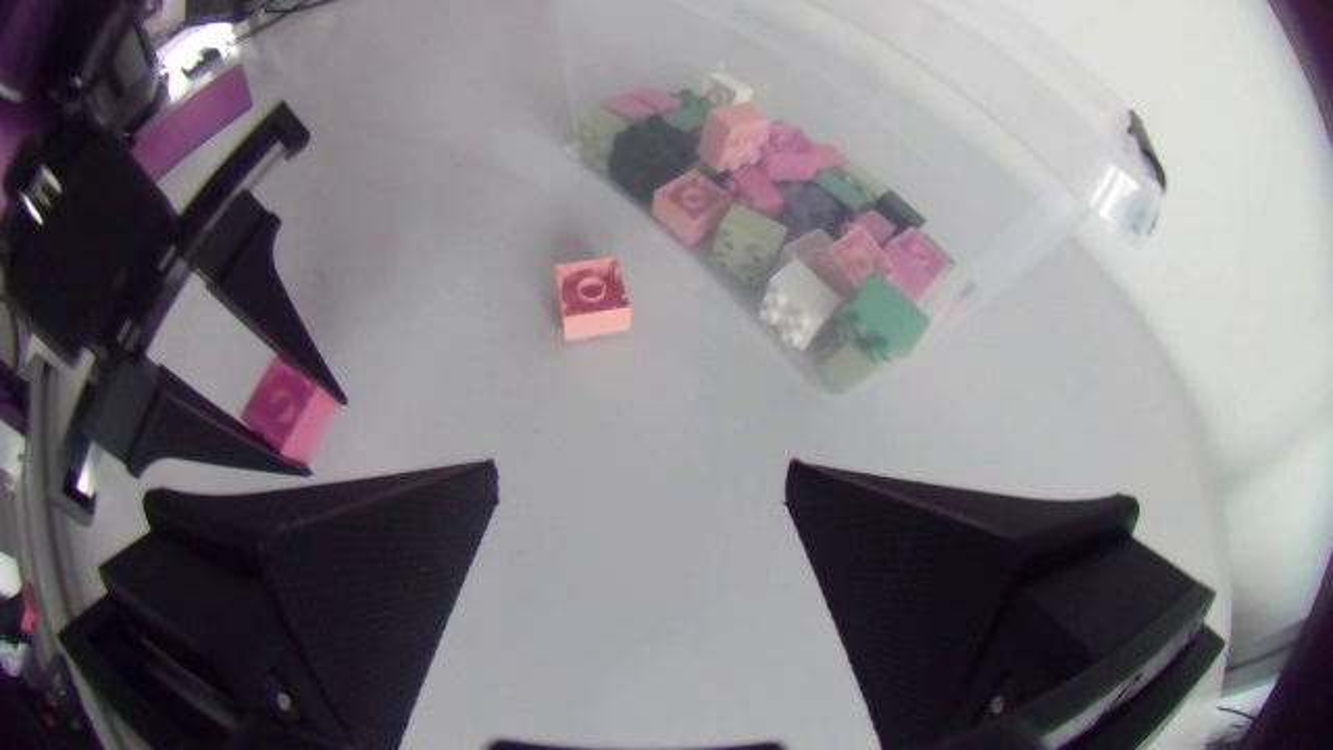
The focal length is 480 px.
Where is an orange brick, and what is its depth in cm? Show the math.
Pixel: (594, 296)
Opposite edges: (586, 261), (599, 337)
Size in the image = √((599 − 586)² + (337 − 261)²) = 77 px
Physical size ≈ 3.8 cm
Distance from the camera = focal length × physical size ÷ size in the image = 480 × 3.8 ÷ 77 = 23.7 cm
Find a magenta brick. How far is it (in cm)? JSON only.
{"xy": [290, 407], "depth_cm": 14.4}
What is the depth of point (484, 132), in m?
0.30
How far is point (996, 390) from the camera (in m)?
0.24
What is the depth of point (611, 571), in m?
0.18
